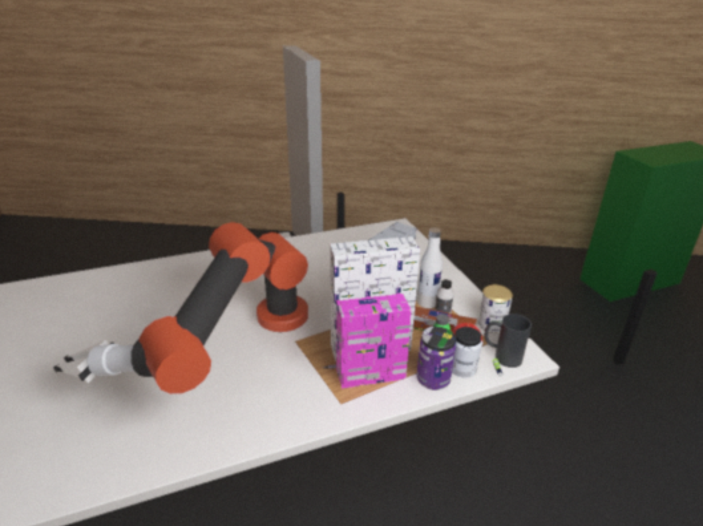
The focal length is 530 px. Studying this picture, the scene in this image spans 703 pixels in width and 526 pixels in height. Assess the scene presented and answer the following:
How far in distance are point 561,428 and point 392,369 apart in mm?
1476

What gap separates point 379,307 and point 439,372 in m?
0.20

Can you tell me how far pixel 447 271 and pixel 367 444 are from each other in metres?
0.98

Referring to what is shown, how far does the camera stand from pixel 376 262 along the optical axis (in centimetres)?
118.0

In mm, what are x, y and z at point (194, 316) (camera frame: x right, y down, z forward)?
(-311, 107, 1073)

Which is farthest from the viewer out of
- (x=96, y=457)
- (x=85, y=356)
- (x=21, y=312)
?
(x=21, y=312)

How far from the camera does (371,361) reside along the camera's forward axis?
1199 millimetres

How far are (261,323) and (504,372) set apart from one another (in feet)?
2.06

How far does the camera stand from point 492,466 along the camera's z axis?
7.102ft

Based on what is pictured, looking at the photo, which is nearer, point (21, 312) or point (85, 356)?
point (85, 356)

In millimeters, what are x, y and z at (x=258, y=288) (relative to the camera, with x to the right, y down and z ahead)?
(-271, 76, 1570)

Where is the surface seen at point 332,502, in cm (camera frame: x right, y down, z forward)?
(-7.0, 91.1, 202.6)

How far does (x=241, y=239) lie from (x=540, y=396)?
1848mm

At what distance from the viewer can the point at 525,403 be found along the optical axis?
2.47 meters

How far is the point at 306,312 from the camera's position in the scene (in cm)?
142.0

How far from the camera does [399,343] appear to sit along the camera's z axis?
1.19 metres

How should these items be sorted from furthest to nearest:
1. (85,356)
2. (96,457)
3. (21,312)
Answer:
1. (21,312)
2. (85,356)
3. (96,457)

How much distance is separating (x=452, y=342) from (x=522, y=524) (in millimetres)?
1190

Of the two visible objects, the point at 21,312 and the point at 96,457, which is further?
the point at 21,312

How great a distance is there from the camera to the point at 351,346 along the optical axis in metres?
1.16

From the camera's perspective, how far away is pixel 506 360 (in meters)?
1.28

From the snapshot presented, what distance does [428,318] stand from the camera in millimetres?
1386
